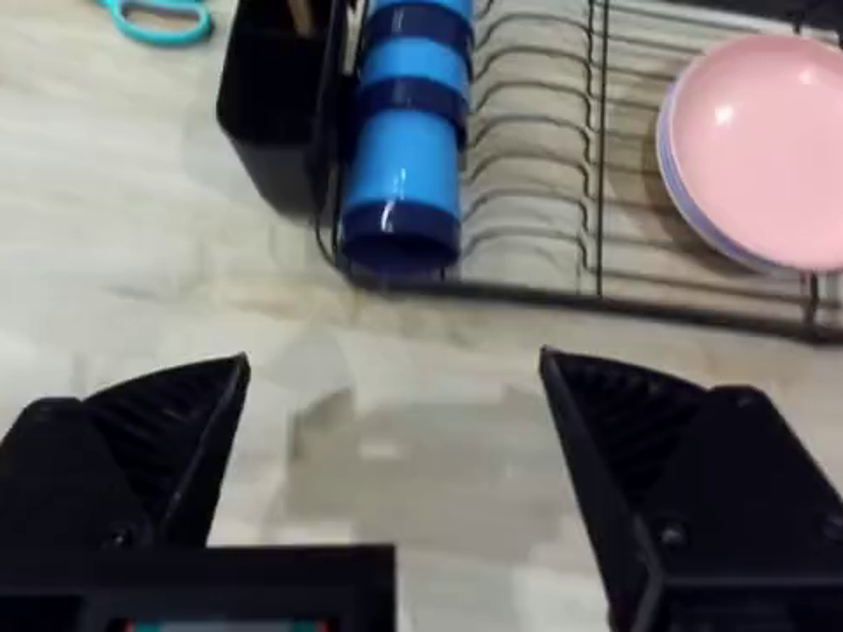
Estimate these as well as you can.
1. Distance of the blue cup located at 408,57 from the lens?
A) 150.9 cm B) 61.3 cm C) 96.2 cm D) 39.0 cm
D
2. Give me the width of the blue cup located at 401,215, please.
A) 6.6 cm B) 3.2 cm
A
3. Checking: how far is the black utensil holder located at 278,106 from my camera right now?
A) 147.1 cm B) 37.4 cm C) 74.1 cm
B
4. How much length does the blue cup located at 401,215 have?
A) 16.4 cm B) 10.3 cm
B
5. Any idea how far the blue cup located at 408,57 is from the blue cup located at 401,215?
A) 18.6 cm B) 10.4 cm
B
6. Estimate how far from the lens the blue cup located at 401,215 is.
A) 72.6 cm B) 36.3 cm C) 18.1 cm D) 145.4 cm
B
